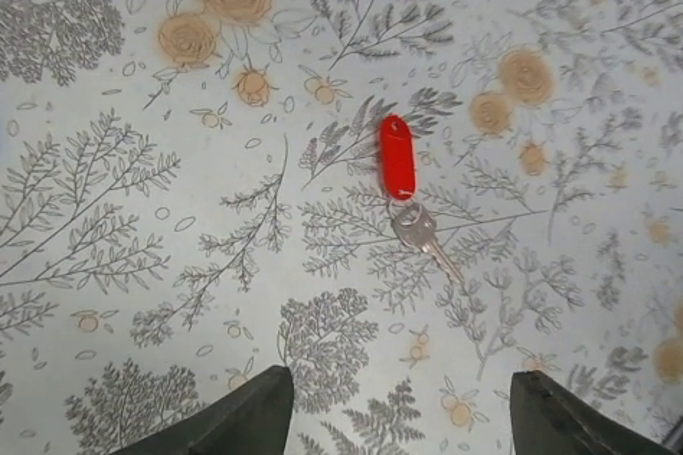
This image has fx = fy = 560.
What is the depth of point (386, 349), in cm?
30.5
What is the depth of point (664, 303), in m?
0.38
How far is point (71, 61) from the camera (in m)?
0.27
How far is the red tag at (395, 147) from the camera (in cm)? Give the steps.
Real size: about 4.9 cm
Endpoints: (393, 115), (400, 198)
Size in pixels = sqrt((400 - 393)^2 + (198 - 115)^2) = 83 px
Distance from the camera = focal length * real size / size in pixels = 560 * 4.9 / 83 = 33.1 cm
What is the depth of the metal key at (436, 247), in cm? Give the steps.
Real size: about 4.7 cm
Endpoints: (400, 211), (458, 269)
Size in pixels = sqrt((458 - 400)^2 + (269 - 211)^2) = 82 px
Distance from the camera = focal length * real size / size in pixels = 560 * 4.7 / 82 = 32.1 cm
